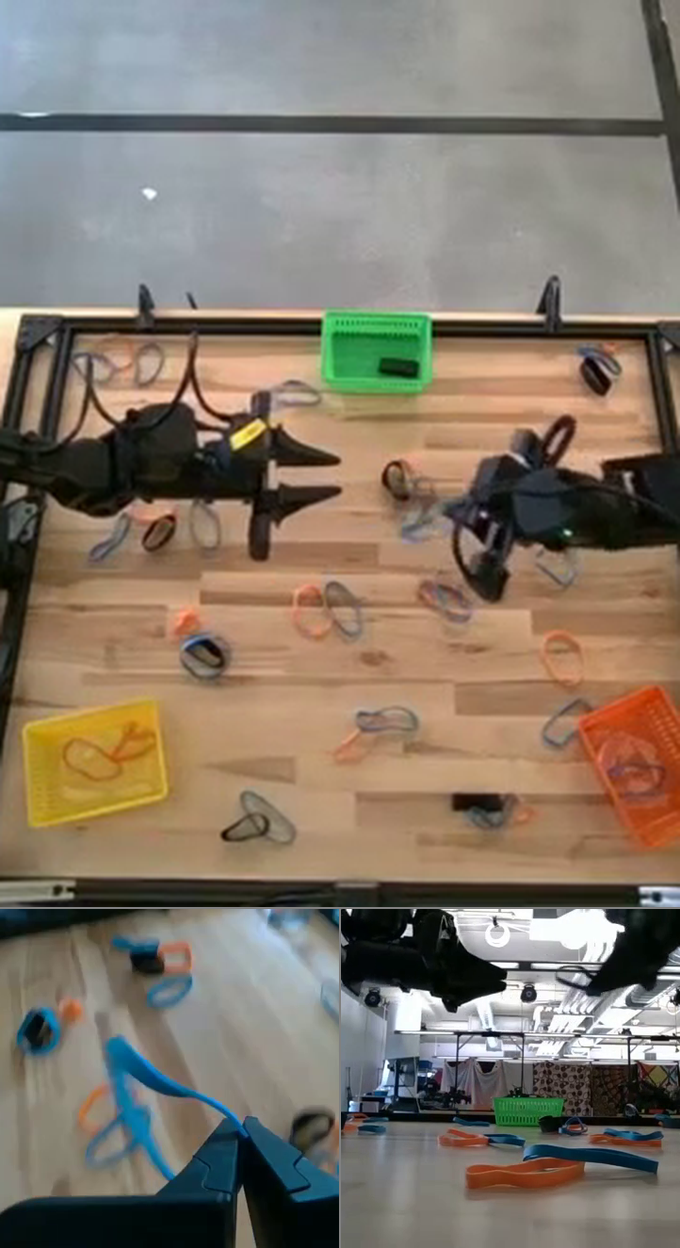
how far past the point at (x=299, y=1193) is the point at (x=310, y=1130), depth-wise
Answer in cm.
The point at (x=310, y=1130) is 23.0 cm farther back.
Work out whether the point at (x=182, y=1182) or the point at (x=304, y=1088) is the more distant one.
The point at (x=304, y=1088) is farther.
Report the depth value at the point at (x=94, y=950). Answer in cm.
Approximately 49.8 cm.
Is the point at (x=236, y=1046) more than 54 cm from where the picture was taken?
No.
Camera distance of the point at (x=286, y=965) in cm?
It's about 43.0 cm away.
